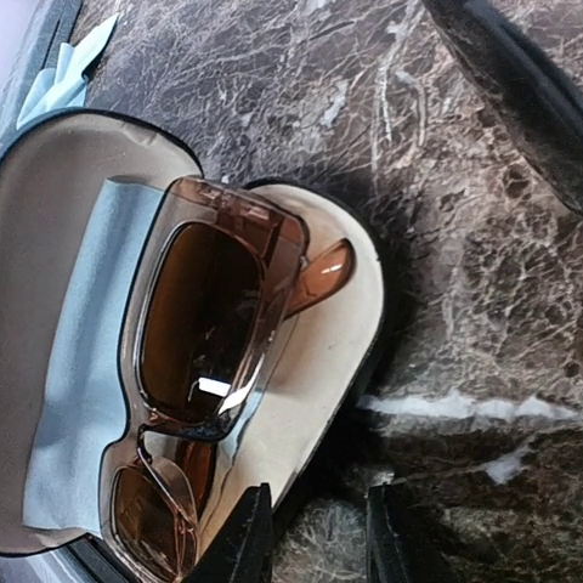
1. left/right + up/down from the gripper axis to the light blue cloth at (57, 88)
Left: 19.9 cm / up: 12.0 cm
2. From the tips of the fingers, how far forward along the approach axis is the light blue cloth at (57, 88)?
22.8 cm
